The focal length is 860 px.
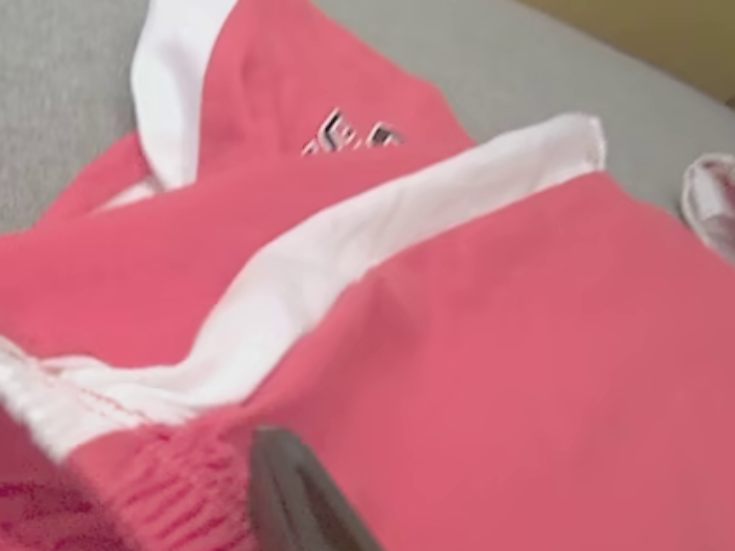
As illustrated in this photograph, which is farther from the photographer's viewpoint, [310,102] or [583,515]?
[310,102]

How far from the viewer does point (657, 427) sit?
0.727ft

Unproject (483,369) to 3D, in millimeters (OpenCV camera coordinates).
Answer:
(24, 21, 201)

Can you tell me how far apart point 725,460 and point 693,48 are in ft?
1.91

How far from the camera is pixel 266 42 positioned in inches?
9.89

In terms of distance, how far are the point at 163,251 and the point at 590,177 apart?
172 millimetres

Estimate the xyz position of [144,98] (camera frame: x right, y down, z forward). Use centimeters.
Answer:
(-5.2, -4.3, 20.8)

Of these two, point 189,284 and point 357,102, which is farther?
point 357,102

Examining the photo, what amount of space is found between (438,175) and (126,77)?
0.08 metres

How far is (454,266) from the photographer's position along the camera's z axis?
0.22 meters

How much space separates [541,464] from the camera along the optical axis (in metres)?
0.19

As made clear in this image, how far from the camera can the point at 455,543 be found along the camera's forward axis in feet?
0.53

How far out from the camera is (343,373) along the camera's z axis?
161mm

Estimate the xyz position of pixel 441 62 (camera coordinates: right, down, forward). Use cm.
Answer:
(2.5, -7.9, 35.9)

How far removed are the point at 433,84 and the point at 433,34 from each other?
0.07m

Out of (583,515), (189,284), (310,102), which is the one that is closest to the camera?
(189,284)

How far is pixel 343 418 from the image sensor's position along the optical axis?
0.525ft

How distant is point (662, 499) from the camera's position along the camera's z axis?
20.6 cm

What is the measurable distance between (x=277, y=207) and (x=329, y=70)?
0.10 meters

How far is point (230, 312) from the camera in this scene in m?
0.15

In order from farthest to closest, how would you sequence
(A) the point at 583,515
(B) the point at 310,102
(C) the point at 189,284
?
1. (B) the point at 310,102
2. (A) the point at 583,515
3. (C) the point at 189,284

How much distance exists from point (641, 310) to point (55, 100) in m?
0.16
